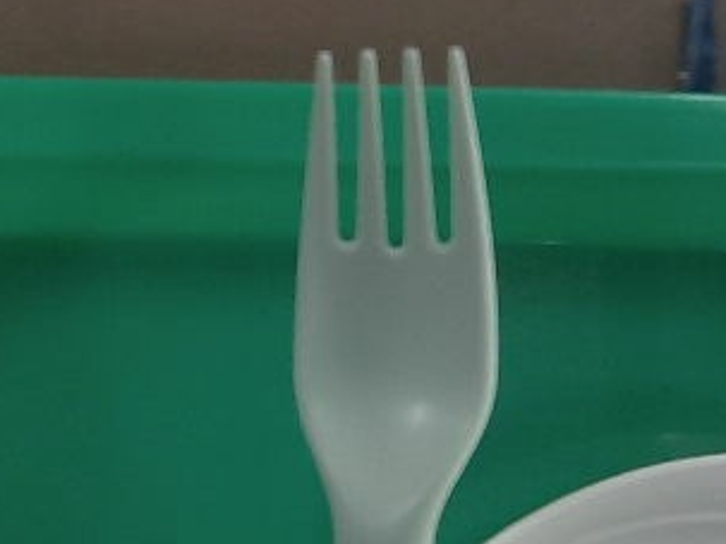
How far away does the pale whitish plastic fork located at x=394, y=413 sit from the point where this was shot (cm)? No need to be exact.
14 cm.
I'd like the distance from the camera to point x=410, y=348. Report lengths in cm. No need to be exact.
15 cm.
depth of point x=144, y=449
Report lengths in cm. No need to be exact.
21 cm.
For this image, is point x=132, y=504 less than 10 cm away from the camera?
No.
